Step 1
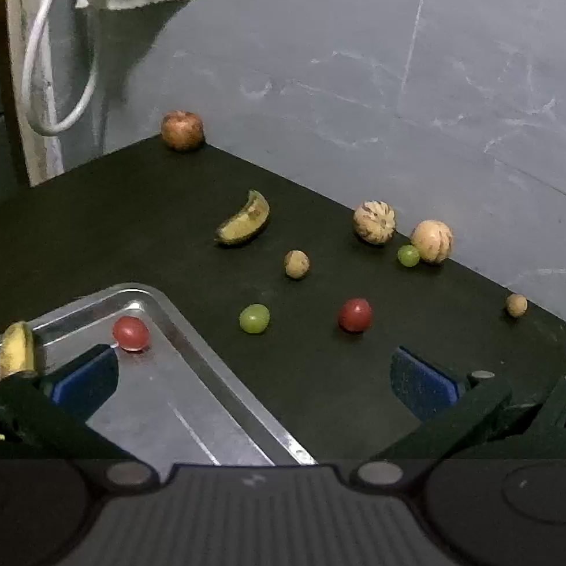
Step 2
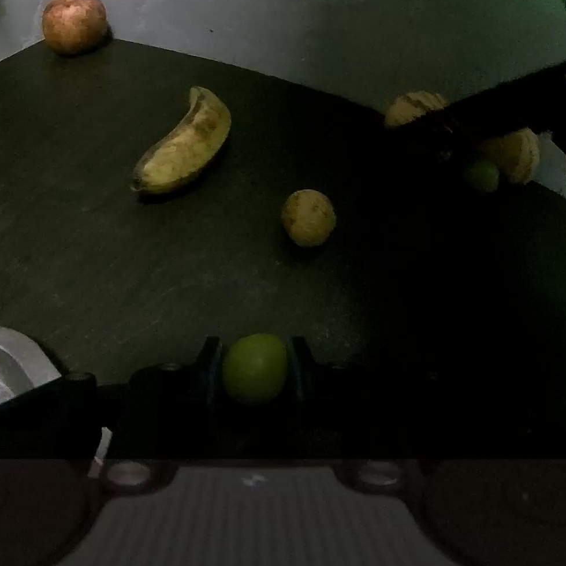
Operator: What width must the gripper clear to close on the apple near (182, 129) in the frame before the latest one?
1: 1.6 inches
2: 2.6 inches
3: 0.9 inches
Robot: 2
